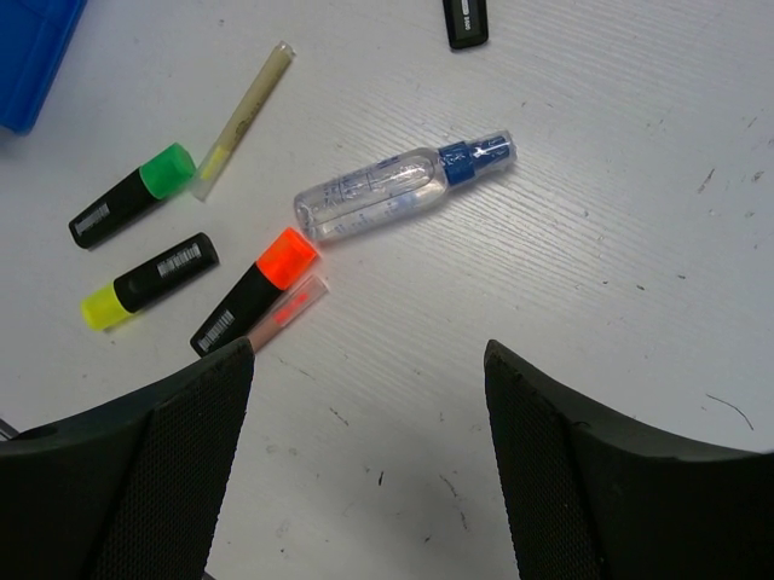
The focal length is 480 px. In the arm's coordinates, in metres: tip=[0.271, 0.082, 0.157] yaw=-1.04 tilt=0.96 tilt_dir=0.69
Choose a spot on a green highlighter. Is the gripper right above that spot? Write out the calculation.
Green highlighter: at (157, 180)
Going straight down, the gripper lands at: (428, 338)
Gap right in the picture: about -0.184 m
Gap up in the picture: about 0.103 m
Picture right, in the arm's axes = (cos(yaw), sin(yaw)) = (cos(-1.04), sin(-1.04)) = (0.506, -0.862)
Picture up, in the arm's axes = (-sin(yaw), cos(yaw)) = (0.862, 0.506)
Move = gap right * picture right + gap up * picture up = -0.184 * (0.506, -0.862) + 0.103 * (0.862, 0.506) = (-0.004, 0.211) m
Goal = tip + move = (0.271, 0.082) + (-0.004, 0.211) = (0.267, 0.293) m
Distance to move = sqrt((-0.004)^2 + 0.211^2) = 0.211 m
Lined up (within 0.02 m)? 0.211 >= 0.02, so no
